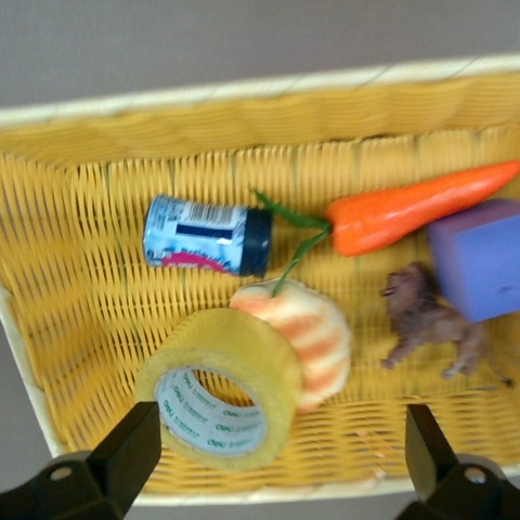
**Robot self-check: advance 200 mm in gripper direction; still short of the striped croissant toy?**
Nope.

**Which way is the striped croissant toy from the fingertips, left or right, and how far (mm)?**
5 mm right.

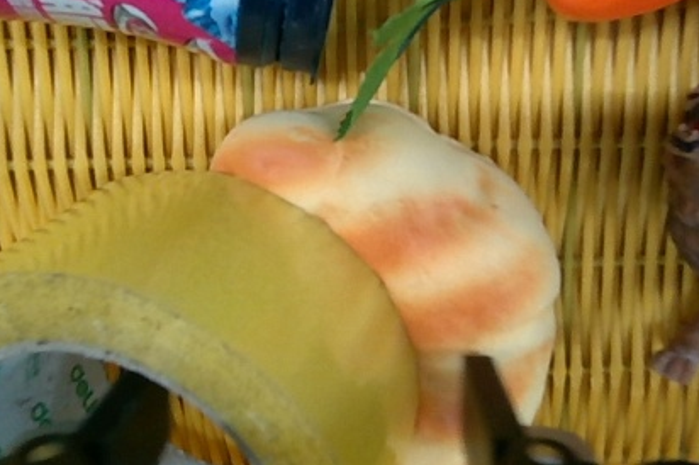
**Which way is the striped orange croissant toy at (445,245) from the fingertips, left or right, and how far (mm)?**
29 mm right.

